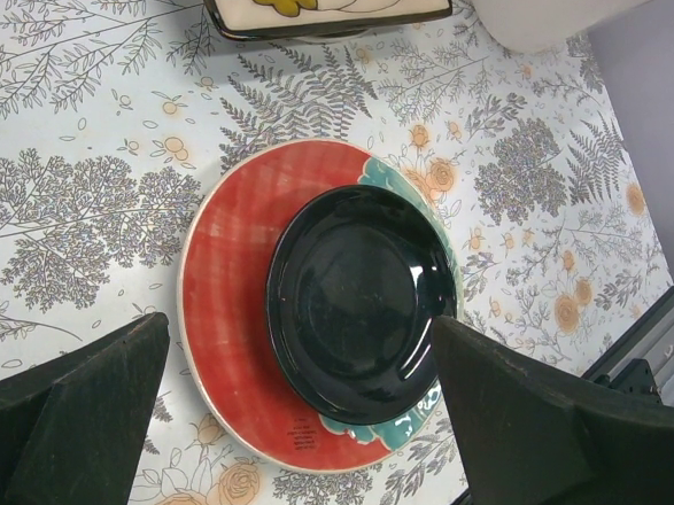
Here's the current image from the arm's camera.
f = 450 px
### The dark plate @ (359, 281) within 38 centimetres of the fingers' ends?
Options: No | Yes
Yes

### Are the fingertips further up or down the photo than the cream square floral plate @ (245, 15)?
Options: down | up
down

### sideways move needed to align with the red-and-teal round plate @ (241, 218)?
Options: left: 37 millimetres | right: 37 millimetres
left: 37 millimetres

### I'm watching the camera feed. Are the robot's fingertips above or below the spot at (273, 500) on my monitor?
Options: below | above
above

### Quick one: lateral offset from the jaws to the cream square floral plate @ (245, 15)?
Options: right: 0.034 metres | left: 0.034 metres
left: 0.034 metres

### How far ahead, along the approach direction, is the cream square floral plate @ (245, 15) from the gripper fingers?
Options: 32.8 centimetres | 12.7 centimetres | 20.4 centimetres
20.4 centimetres

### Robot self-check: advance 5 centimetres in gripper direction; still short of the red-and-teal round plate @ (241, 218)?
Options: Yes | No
Yes

